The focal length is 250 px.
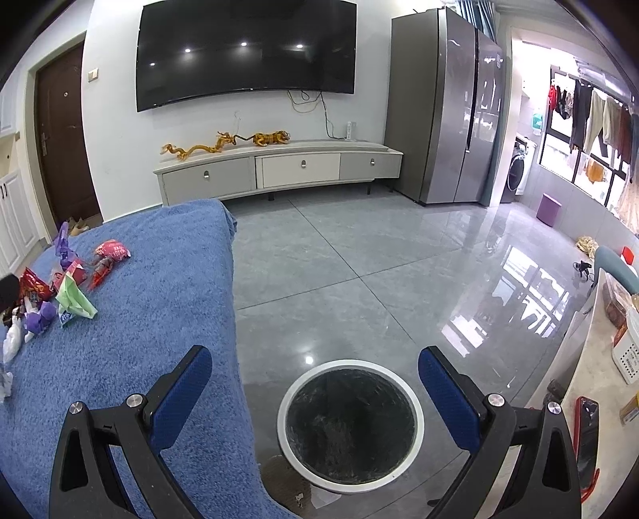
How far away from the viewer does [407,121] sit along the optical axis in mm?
1598

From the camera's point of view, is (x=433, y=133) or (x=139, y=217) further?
(x=433, y=133)

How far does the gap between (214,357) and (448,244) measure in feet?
4.929

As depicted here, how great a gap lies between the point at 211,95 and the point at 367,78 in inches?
49.19

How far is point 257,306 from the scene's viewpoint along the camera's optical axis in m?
0.913

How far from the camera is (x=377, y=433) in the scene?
0.456 m

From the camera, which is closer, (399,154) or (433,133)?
(433,133)

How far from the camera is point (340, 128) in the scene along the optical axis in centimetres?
172.8

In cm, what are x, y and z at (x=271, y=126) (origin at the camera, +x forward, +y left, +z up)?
(152.2, 31.9, 110.0)

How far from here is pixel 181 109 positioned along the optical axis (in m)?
1.167

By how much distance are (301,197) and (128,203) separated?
1.354 meters

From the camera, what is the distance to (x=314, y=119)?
1607 mm

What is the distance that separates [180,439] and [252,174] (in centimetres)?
155.1

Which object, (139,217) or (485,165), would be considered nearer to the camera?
(139,217)

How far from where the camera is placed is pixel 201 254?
1.126 ft

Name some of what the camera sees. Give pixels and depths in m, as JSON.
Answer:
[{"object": "blue towel-like cover", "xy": [160, 319], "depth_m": 0.242}, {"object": "round bin", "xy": [420, 419], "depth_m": 0.346}, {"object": "grey tiled floor", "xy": [360, 260], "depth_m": 1.179}]

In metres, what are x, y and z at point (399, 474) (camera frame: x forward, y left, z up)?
(0.270, -0.128, -0.300)

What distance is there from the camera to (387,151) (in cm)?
172.8
